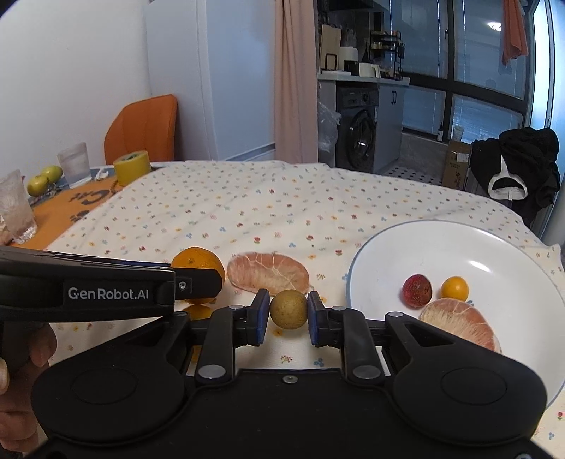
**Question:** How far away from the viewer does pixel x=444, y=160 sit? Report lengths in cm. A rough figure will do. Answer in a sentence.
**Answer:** Pixel x=444, y=160 sits 214 centimeters from the camera.

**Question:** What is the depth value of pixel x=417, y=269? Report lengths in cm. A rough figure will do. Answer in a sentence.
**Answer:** The z-distance from the camera to pixel x=417, y=269 is 22 centimeters.

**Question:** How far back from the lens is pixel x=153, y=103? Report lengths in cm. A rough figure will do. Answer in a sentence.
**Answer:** From where the picture was taken, pixel x=153, y=103 is about 95 centimeters away.

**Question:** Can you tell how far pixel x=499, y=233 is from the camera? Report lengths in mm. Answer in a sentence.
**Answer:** The depth of pixel x=499, y=233 is 278 millimeters.

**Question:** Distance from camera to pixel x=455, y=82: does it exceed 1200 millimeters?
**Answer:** yes

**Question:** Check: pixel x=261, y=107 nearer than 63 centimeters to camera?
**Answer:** no

